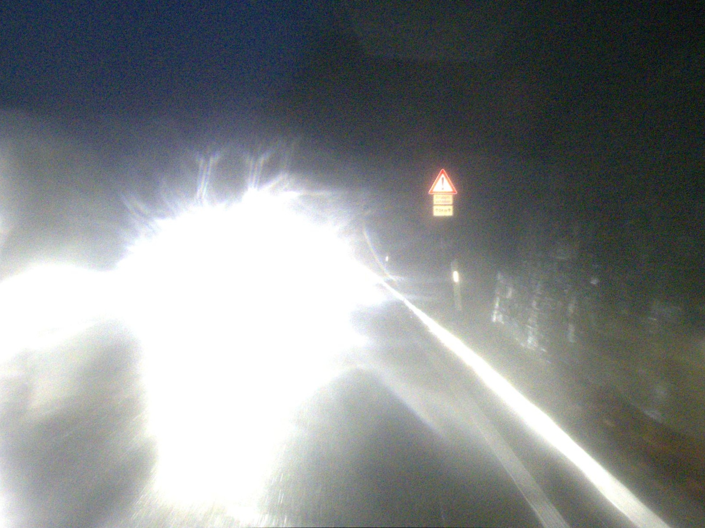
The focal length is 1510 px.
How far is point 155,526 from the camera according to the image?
7.90 meters

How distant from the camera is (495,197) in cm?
4445

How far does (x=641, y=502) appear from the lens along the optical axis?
8299mm

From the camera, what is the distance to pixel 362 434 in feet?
38.5

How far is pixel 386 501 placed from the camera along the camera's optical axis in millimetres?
8722

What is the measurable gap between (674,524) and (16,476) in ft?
14.0

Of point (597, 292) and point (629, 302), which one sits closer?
point (629, 302)

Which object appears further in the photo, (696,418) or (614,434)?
(614,434)

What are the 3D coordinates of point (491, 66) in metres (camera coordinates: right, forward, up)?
(4.10, 44.55, 5.81)

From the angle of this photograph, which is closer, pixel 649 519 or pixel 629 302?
pixel 649 519

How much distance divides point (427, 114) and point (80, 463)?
1378 inches

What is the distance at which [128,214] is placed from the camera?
168 ft

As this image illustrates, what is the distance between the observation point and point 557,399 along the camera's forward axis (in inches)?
511

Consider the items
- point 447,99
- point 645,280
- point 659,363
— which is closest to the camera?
point 659,363

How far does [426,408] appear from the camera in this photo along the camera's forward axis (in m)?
13.3

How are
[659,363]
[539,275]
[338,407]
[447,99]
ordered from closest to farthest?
[659,363], [338,407], [539,275], [447,99]

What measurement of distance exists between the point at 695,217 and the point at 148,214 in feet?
136

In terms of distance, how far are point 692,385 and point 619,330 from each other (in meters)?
3.01

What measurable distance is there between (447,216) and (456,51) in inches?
190

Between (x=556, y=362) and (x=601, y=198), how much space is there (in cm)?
184

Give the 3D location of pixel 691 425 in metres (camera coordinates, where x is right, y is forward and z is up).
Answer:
(2.28, 10.15, -1.08)

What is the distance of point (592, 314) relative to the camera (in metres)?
15.2

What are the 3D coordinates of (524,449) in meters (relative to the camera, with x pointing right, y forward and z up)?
(1.22, 10.68, -1.31)
